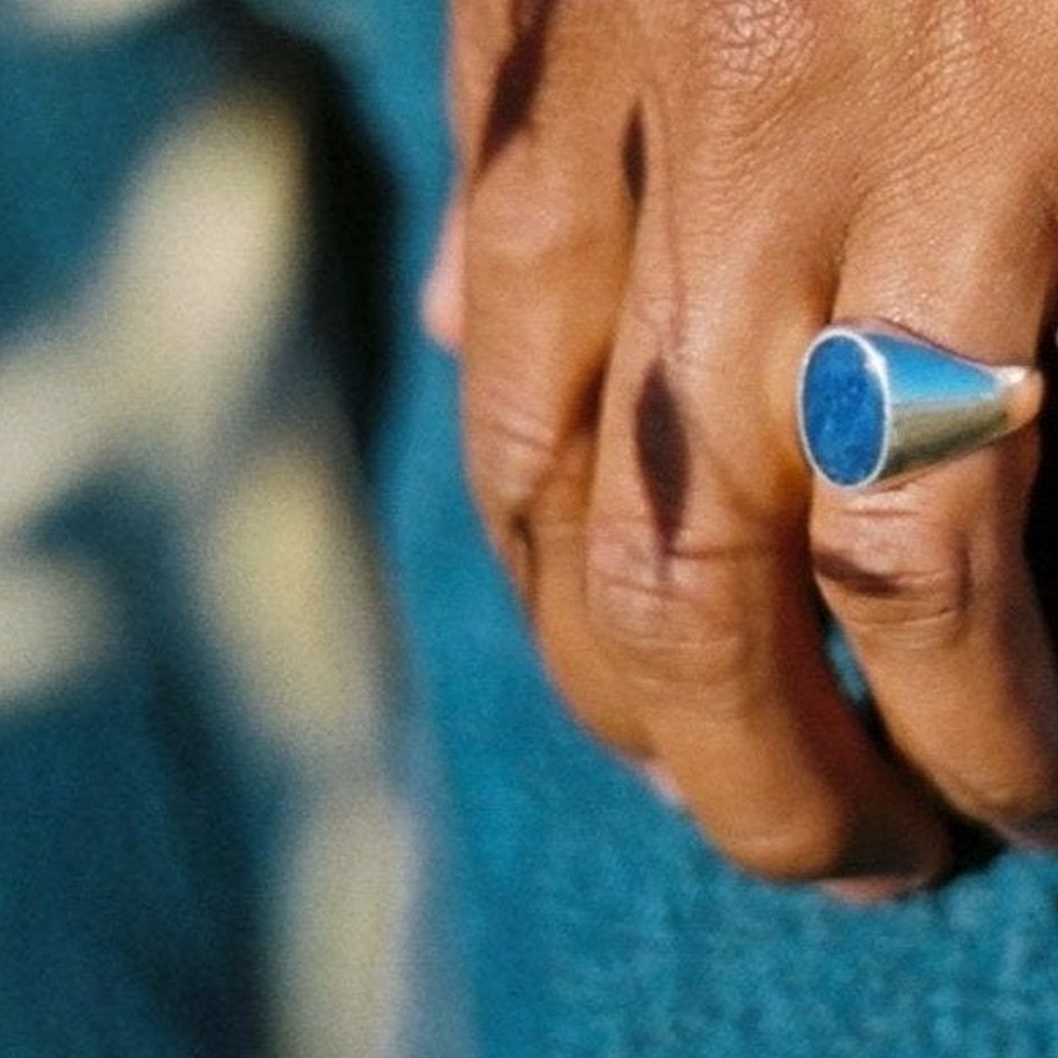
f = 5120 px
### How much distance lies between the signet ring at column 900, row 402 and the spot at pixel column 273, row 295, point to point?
Approx. 171 mm

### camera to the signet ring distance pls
Approx. 451 mm

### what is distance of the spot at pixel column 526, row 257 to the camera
Approx. 487 mm

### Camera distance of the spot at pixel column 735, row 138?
Approx. 463 mm

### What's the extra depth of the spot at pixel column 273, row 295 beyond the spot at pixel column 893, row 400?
Approx. 153 mm

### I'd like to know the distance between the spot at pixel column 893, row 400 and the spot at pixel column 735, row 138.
Approx. 30 mm

